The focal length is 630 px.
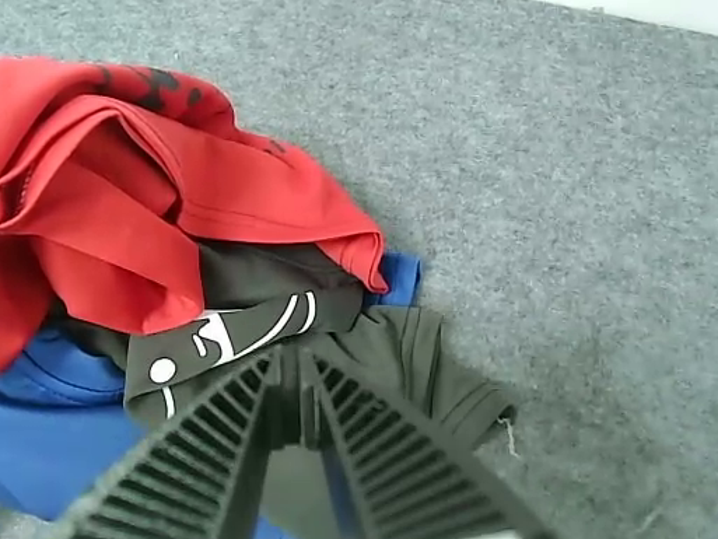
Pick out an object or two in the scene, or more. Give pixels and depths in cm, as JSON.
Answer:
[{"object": "olive shirt", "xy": [427, 370], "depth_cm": 32.8}, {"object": "red shirt", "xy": [97, 202], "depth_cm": 22.2}]

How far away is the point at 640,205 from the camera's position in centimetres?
40.3

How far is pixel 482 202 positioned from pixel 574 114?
0.320 ft

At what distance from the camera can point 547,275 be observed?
15.03 inches

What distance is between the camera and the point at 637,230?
39.6cm

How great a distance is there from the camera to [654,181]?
1.348 feet

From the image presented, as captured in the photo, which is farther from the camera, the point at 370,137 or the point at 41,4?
the point at 41,4

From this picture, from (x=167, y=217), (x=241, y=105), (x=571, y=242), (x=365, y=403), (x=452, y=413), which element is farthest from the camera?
(x=241, y=105)

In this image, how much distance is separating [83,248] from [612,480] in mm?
277

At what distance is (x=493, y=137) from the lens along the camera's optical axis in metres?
0.425

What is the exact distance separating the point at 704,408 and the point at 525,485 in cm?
10.8

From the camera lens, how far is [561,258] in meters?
0.387

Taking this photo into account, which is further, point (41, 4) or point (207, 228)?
point (41, 4)

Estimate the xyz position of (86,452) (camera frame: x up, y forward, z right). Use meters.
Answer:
(-0.077, 0.262, -0.114)

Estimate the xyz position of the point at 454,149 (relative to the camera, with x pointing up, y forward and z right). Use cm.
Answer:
(8.0, 42.2, 6.3)

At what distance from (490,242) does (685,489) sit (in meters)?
0.165

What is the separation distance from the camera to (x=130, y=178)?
0.236 m

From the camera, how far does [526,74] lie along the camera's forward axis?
450mm
